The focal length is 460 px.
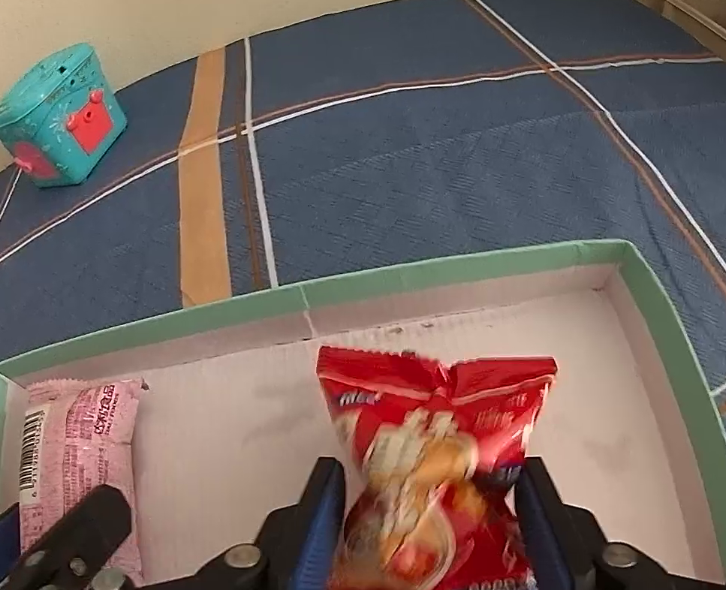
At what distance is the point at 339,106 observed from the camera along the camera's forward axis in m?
0.264

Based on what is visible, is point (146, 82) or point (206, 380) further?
point (146, 82)

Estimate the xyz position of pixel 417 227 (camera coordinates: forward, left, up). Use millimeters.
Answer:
(205, -24, 30)

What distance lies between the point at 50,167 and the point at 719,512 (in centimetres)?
42.2

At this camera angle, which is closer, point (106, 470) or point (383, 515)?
point (383, 515)

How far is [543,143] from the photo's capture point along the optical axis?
22.4 centimetres

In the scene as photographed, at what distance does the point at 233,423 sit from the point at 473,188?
0.150 m

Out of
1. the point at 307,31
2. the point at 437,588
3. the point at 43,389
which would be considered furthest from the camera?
the point at 307,31

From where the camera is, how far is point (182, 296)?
209mm

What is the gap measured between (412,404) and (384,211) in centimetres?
11.8

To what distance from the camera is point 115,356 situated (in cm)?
17.5

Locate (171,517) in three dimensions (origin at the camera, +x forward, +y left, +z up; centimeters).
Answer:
(15.2, 7.7, -8.2)

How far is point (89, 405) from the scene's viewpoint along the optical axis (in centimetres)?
14.6

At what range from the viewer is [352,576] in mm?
92

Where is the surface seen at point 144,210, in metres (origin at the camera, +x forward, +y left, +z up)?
(0.246, 0.128, 0.052)

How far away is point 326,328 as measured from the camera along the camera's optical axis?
0.588 ft

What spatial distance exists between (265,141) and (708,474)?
0.267m

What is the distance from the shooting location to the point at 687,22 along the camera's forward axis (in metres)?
0.342

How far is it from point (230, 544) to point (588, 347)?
0.503 feet

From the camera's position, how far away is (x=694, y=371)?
0.398ft

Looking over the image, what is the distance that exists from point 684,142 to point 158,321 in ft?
0.960

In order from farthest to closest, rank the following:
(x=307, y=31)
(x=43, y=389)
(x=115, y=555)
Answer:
(x=307, y=31)
(x=43, y=389)
(x=115, y=555)
